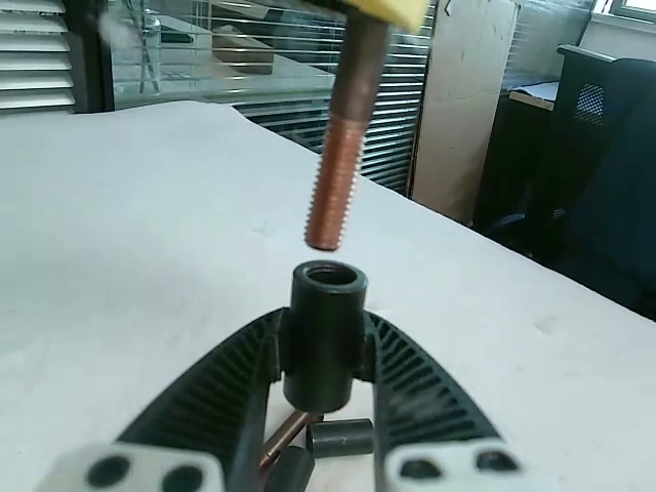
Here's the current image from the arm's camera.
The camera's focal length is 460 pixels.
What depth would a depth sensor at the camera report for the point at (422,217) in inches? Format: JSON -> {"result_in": 20.2}
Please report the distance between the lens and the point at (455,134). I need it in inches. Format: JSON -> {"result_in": 74.3}
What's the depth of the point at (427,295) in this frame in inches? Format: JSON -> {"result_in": 15.2}
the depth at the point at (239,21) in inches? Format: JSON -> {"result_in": 39.7}
